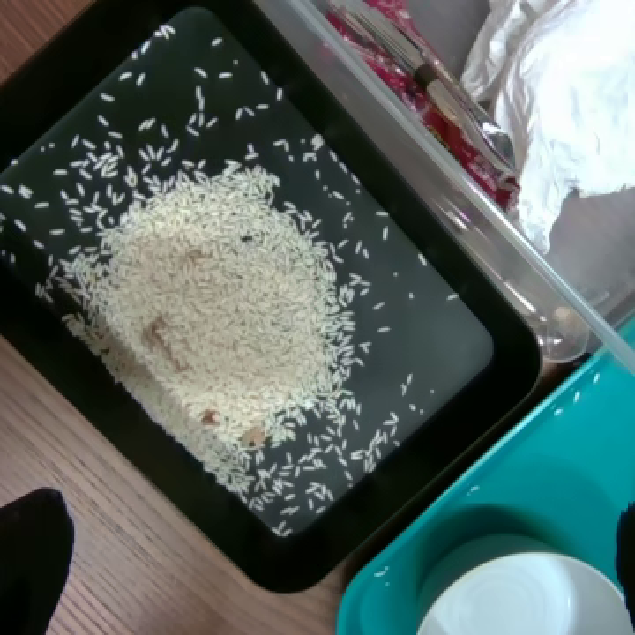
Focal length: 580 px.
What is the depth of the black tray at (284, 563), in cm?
28.8
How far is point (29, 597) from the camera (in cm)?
8.4
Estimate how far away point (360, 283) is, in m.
0.32
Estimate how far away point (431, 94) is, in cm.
26.6
